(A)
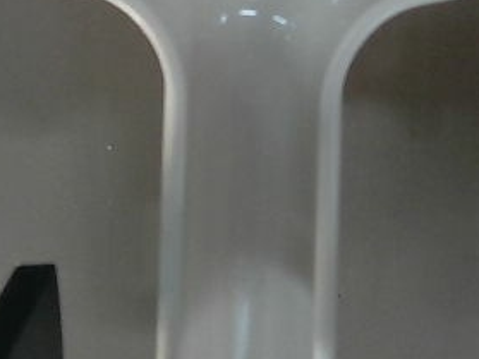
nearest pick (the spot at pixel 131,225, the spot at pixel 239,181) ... spot at pixel 239,181
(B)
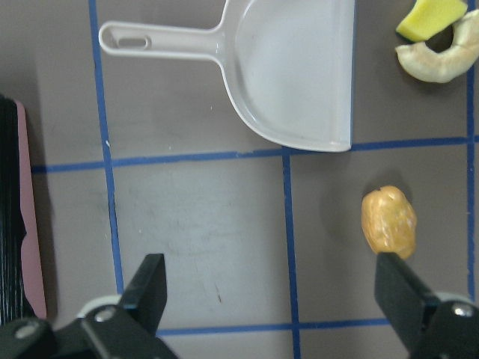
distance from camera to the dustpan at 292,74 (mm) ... 448
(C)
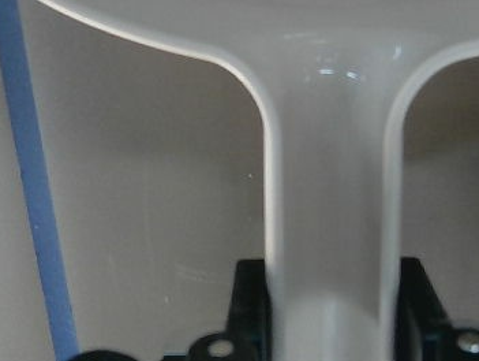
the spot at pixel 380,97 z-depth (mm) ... 143
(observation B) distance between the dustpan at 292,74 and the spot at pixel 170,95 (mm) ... 161
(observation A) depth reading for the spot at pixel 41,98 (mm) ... 208
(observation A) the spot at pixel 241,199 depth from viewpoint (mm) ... 187
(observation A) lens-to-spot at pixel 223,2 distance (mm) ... 175
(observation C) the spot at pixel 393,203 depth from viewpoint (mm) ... 145
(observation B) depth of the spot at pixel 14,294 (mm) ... 423
